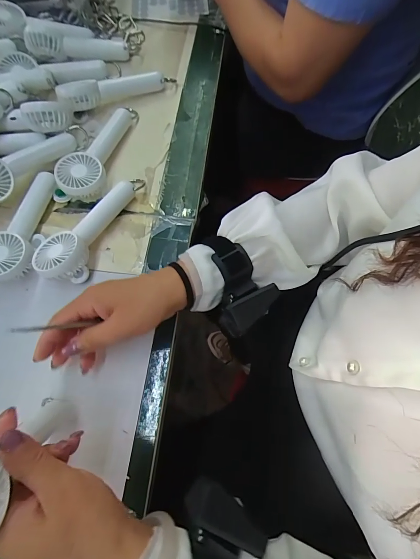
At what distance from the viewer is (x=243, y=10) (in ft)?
1.351

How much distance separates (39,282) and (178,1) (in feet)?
1.743

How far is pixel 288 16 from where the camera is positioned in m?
0.369

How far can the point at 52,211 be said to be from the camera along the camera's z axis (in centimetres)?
38.8

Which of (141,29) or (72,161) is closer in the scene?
(72,161)

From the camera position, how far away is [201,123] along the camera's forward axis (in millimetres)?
429

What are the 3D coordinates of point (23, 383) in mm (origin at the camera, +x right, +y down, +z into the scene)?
(-204, 113, 332)

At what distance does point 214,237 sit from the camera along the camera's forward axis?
31.8cm

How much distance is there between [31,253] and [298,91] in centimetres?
42.3

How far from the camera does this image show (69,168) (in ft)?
1.209

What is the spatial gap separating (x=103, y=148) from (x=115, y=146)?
0.78 inches

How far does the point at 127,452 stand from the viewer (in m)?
0.295

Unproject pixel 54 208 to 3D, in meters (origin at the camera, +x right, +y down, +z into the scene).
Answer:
(-0.200, -0.092, 0.388)

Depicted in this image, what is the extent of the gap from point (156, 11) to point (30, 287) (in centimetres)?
51.4

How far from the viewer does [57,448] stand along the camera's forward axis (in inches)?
9.30

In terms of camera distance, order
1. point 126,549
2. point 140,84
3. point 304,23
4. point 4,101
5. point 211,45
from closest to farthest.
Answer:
point 126,549, point 304,23, point 4,101, point 140,84, point 211,45

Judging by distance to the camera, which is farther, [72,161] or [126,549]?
[72,161]

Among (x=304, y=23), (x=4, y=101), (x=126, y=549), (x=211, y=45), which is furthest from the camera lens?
(x=211, y=45)

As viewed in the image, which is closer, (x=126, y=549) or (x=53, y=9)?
(x=126, y=549)

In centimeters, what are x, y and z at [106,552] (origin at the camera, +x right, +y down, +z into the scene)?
(-6.6, 17.4, 19.4)

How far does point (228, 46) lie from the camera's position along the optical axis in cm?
52.3

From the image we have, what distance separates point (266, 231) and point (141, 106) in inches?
11.87

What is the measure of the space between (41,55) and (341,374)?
0.583 metres
